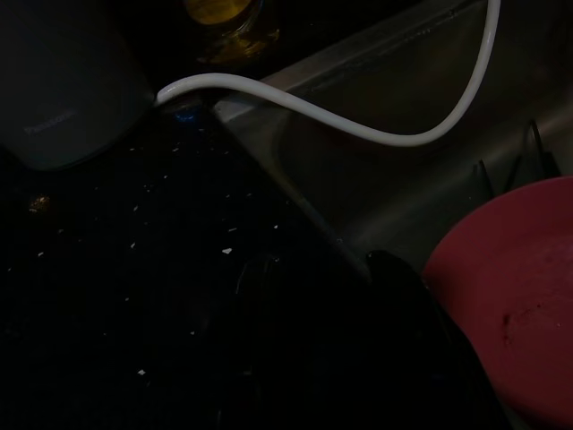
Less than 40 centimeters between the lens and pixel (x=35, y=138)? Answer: yes
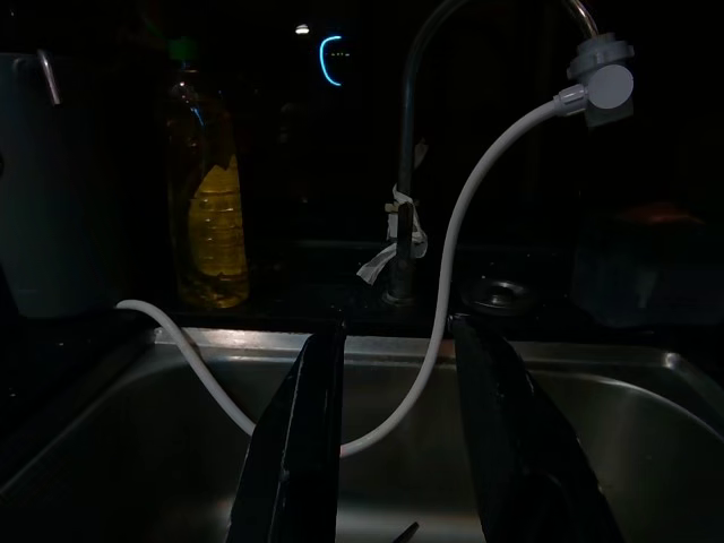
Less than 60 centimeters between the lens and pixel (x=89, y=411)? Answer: yes
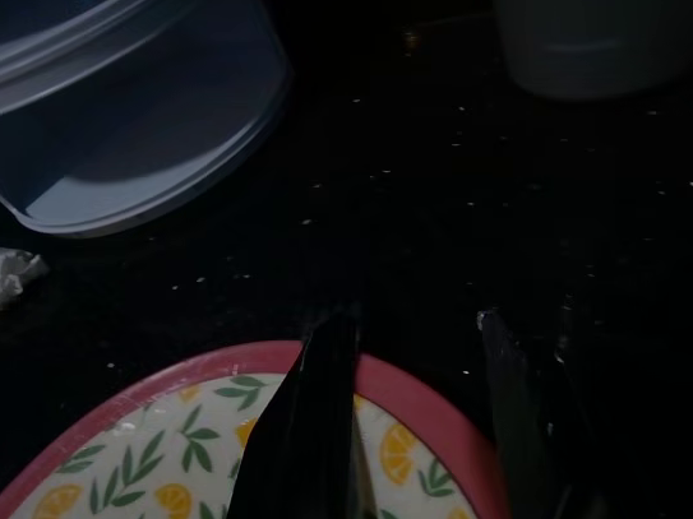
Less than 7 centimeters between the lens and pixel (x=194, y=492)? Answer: no
